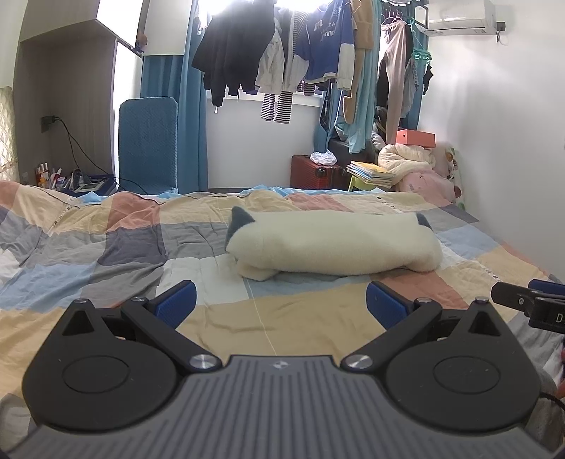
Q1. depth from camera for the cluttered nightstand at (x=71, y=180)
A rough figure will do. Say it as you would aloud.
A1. one hundred eleven centimetres

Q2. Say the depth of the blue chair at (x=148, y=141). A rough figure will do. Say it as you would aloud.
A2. one hundred thirty-five centimetres

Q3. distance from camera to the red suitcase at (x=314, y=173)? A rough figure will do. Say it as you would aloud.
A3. two hundred twenty-four centimetres

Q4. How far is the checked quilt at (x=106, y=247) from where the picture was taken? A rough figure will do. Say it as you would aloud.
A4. fifty-six centimetres

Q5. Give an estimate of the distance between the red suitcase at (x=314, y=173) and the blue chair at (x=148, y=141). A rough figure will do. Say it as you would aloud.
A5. one hundred thirty-seven centimetres

